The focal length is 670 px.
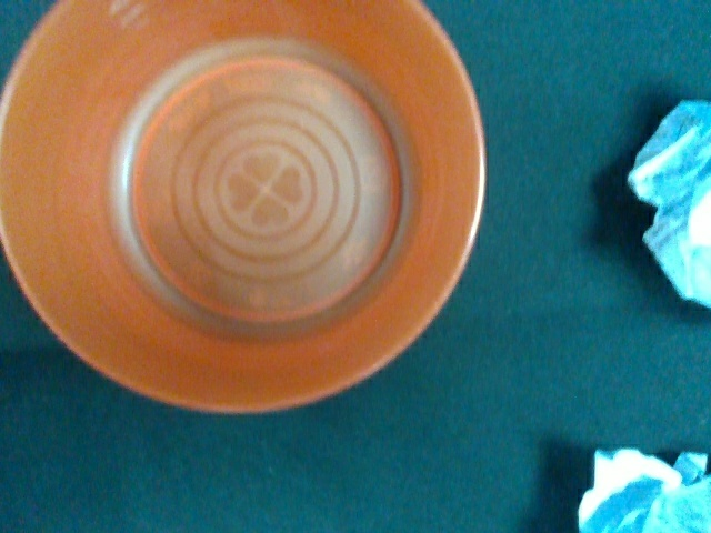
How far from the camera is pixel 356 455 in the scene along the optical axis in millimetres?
210

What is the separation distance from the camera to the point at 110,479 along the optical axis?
0.693 feet

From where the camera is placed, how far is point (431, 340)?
8.25 inches

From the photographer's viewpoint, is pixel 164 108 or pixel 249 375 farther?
pixel 164 108

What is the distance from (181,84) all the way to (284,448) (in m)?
0.116

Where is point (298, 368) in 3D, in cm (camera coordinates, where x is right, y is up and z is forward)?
(-1.6, -2.7, 18.2)

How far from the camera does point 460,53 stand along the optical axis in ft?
0.693

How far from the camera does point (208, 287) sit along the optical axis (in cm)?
20.9

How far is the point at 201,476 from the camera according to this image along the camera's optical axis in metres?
0.211

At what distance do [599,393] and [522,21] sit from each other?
11.7 centimetres

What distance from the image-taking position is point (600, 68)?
21.0cm

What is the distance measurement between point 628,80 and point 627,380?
92mm

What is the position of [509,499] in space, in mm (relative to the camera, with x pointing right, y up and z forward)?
(47, -71, 209)

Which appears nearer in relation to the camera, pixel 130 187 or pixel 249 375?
pixel 249 375

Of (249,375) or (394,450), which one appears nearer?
(249,375)

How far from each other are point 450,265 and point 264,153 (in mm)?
75

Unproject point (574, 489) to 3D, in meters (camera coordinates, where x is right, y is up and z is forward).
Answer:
(0.067, -0.068, 0.209)

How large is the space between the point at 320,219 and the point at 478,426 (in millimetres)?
81

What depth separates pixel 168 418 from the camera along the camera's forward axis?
0.211m

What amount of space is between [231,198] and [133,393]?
68 millimetres

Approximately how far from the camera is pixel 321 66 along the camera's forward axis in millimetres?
207
